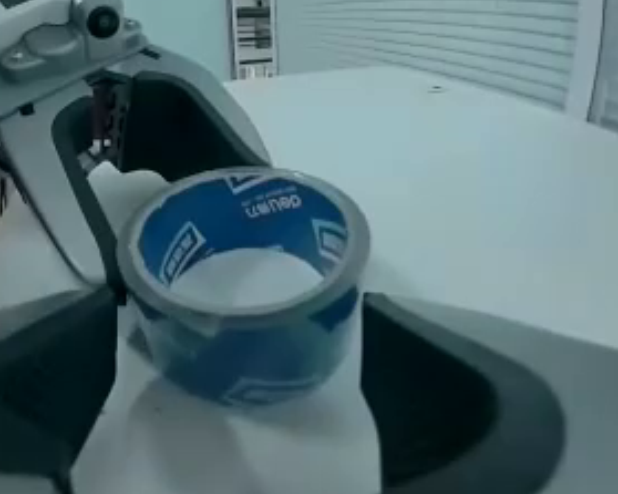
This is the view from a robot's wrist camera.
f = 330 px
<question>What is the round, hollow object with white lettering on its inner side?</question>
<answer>It is a roll of clear tape on a blue core.</answer>
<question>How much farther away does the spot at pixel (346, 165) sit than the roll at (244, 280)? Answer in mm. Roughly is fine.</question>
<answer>101</answer>
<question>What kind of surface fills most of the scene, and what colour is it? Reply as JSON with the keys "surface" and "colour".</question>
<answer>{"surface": "table", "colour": "white"}</answer>
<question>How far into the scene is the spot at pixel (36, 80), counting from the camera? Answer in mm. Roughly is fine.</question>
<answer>106</answer>
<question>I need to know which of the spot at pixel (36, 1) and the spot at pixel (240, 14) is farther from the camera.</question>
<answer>spot at pixel (240, 14)</answer>
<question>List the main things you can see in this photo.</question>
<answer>tape roll, gripper jaws, another robotic gripper, table, shelf, slatted shutters or blinds</answer>
